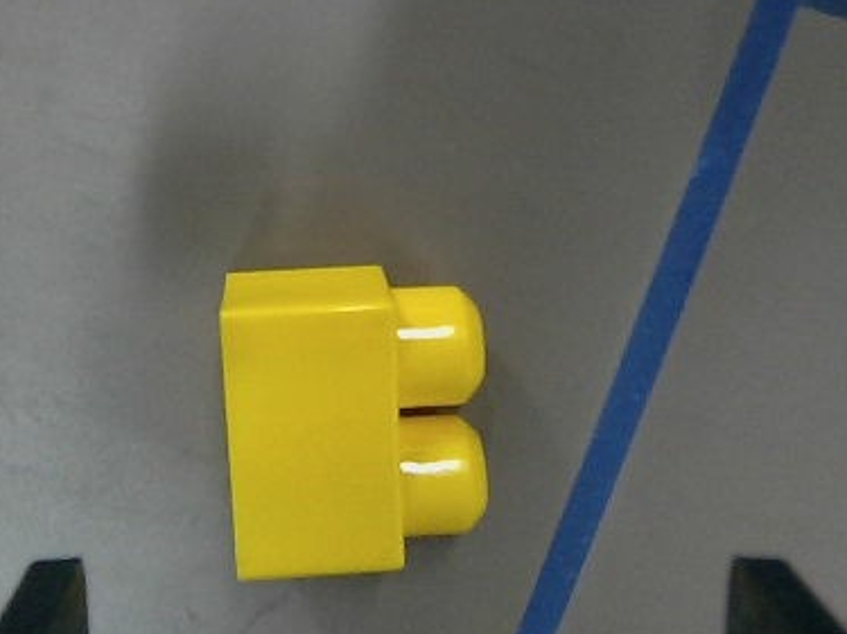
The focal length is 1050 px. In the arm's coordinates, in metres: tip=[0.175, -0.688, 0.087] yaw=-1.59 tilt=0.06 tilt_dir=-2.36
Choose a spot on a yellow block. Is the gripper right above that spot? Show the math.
Yellow block: pixel (330, 350)
Going straight down, the gripper lands at: (380, 419)
Offset right in the picture ≈ -0.010 m
Offset up in the picture ≈ 0.016 m
Picture right, in the arm's axes = (cos(yaw), sin(yaw)) = (cos(-1.59), sin(-1.59)) = (-0.019, -1.000)
Picture up, in the arm's axes = (-sin(yaw), cos(yaw)) = (1.000, -0.019)
Move = offset right · picture right + offset up · picture up = -0.010 · (-0.019, -1.000) + 0.016 · (1.000, -0.019) = (0.016, 0.010) m
New position = tip + move = (0.175, -0.688) + (0.016, 0.010) = (0.191, -0.678) m
Distance to move = √(0.016² + 0.010²) = 0.019 m
Lined up (within 0.02 m)? 0.019 < 0.02, so yes
